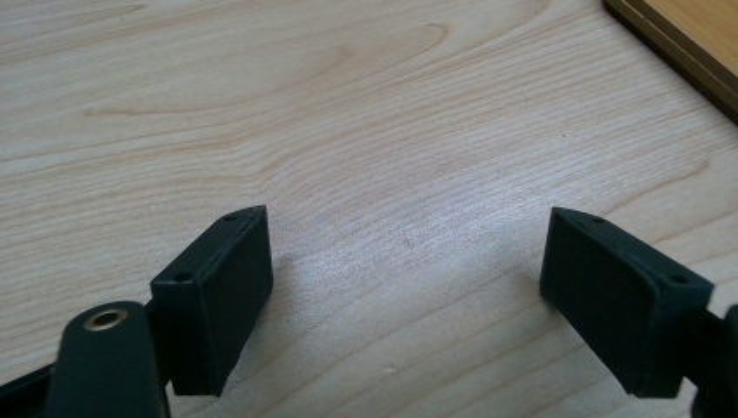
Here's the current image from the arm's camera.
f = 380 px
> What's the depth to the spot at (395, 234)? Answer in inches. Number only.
4.4
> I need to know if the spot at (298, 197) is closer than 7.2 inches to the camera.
Yes
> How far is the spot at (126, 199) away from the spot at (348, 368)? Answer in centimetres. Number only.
8.7
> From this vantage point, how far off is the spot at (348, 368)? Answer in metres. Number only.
0.095
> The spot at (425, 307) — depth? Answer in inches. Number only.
4.0
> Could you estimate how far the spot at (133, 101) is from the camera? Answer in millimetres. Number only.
139
